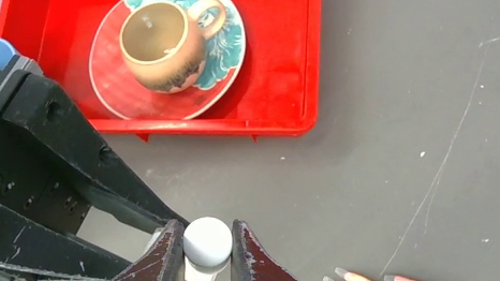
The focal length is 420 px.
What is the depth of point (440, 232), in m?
0.461
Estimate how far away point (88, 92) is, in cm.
60.2
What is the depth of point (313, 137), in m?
0.518
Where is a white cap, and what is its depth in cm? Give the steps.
Position in the image: (207, 237)
Opposite edges: (208, 217), (208, 267)
Size in pixels = 267 - 217 = 50 px
Physical size ~ 1.5 cm
Distance = focal length * physical size / size in pixels = 420 * 1.5 / 50 = 12.6 cm
